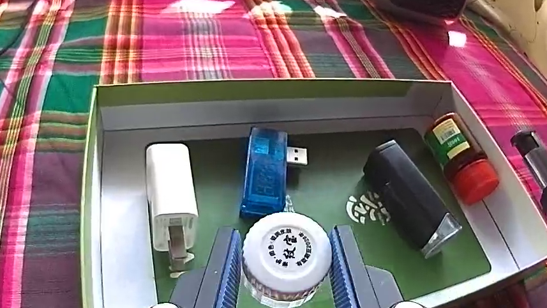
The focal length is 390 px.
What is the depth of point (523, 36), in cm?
53.8
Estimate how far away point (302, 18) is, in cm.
35.8
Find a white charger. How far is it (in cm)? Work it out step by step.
Position in the image: (170, 176)
Opposite edges: (149, 209), (196, 204)
Apparent span = sqrt((196 - 149)^2 + (209 - 204)^2) = 47 px
Physical span: about 2.0 cm
Depth = focal length * physical span / apparent span = 390 * 2.0 / 47 = 16.6 cm
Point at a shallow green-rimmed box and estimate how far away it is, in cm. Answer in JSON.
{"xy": [340, 118], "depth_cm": 26.0}
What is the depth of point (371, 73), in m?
0.322
